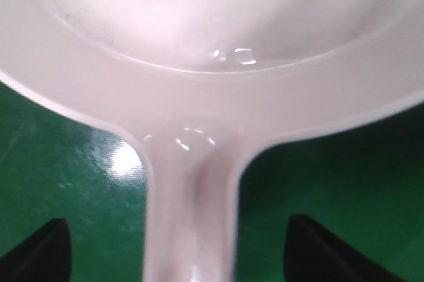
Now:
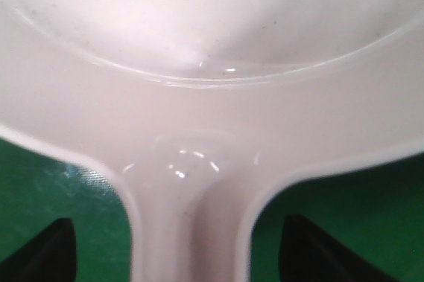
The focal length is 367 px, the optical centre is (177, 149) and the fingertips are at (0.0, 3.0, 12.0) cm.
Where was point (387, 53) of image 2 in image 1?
[364, 50]
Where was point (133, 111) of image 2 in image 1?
[151, 97]
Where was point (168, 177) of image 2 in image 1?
[176, 148]
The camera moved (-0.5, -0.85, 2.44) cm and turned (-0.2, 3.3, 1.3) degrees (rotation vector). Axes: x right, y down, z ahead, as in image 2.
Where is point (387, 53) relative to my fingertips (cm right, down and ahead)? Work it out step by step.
Same point in image 1: (364, 50)
Lens distortion: small
Without the rotation = (364, 50) rotated by (0.2, -3.3, -1.3) degrees = (336, 47)
Parallax in x = 336 - 387 = -51 px
Pixels from centre = 336 - 177 = 159 px
Depth = (focal length · move right - pixels from centre · move ahead) / parallax = (367 · (-0.5) - 159 · 2.44) / (-51) = (-183.5 - 387.96) / (-51) = -571.46 / (-51) = 11.2 cm
Right of the camera = (x - centre x) · depth / focal length = (387 - 177) · 11.2 / 367 = 6.4 cm
Down from the camera = (y - centre y) · depth / focal length = (53 - 149) · 11.2 / 367 = -2.9 cm
Offset = (right, down, depth) - fingertips = (6.4, -2.9, 11.2) - (0.0, 3.0, 12.0) = (6.4, -5.9, -0.8) cm
Between the fingers? no
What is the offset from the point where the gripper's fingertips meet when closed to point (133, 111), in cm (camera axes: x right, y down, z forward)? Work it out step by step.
Same point in image 1: (151, 97)
Lens distortion: small
Without the rotation = (151, 97) rotated by (0.2, -3.3, -1.3) degrees = (128, 96)
Parallax in y = 96 - 111 = -15 px
Pixels from centre = 96 - 149 = -53 px
Depth = (focal length · move down - pixels from centre · move ahead) / parallax = (367 · (-0.85) - (-53) · 2.44) / (-15) = (-311.95 - (-129.32)) / (-15) = -182.63 / (-15) = 12.2 cm
Right of the camera = (x - centre x) · depth / focal length = (133 - 177) · 12.2 / 367 = -1.5 cm
Down from the camera = (y - centre y) · depth / focal length = (111 - 149) · 12.2 / 367 = -1.3 cm
Offset = (right, down, depth) - fingertips = (-1.5, -1.3, 12.2) - (0.0, 3.0, 12.0) = (-1.5, -4.3, 0.2) cm
Between the fingers? no
